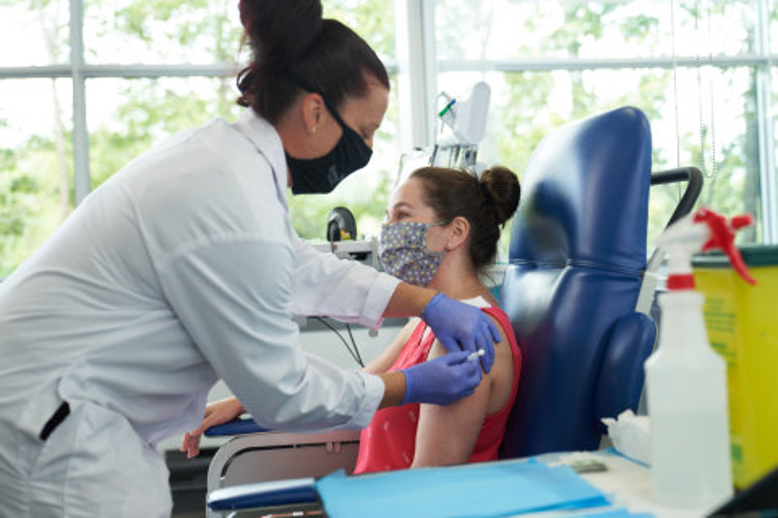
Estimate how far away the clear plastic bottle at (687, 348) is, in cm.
71.8
